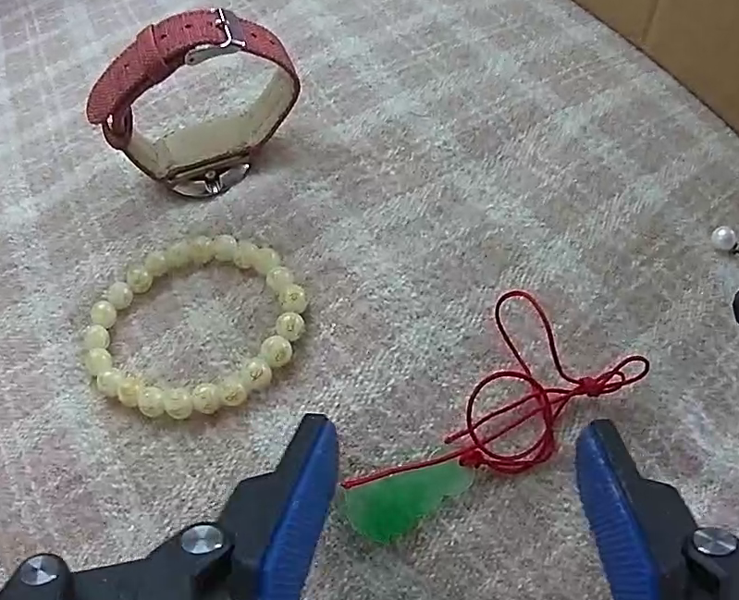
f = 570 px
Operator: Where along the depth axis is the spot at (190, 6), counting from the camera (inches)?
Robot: Roughly 9.0 inches from the viewpoint.
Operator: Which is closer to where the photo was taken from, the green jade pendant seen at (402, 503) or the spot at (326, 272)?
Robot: It's the green jade pendant seen at (402, 503).
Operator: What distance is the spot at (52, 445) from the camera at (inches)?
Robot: 5.1 inches or so.
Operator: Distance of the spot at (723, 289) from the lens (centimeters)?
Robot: Close to 15.2 centimeters.
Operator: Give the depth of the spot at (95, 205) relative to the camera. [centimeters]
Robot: It's 16.9 centimeters away.
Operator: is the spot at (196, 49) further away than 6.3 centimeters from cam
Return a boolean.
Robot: True
